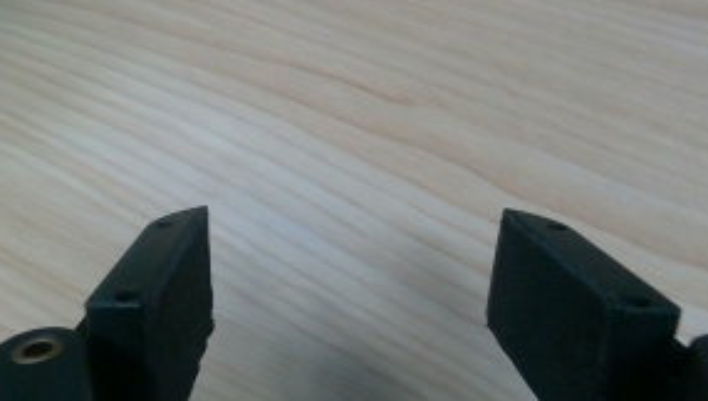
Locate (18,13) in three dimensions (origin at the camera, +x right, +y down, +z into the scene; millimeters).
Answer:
(-125, -70, 191)

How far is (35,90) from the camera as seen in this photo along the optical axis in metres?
0.170

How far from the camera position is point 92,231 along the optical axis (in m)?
0.143

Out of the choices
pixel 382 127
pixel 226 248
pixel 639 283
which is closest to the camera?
pixel 639 283

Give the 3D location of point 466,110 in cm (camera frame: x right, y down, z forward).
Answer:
(3.5, -2.9, 17.7)

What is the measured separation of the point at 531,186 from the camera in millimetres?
163

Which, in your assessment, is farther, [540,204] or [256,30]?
[256,30]

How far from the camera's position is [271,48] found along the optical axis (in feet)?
0.617

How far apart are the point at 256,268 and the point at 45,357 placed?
0.267 ft

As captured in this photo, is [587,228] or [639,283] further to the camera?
[587,228]

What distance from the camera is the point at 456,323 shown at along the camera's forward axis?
0.450 feet

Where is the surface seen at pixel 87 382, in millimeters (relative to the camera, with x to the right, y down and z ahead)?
(-30, 20, 57)

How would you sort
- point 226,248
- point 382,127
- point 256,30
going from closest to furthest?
point 226,248 < point 382,127 < point 256,30

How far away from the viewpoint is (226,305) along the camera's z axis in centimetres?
13.4

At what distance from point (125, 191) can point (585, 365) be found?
126mm

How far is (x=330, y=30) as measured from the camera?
19.5 cm

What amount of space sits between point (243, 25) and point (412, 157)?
81 millimetres

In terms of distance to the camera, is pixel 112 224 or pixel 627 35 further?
pixel 627 35

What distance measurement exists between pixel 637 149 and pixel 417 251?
3.11 inches

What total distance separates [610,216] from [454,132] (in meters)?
0.050

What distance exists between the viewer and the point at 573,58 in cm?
19.4

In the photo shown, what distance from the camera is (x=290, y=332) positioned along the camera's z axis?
0.432 ft

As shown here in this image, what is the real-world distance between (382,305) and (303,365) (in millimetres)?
25
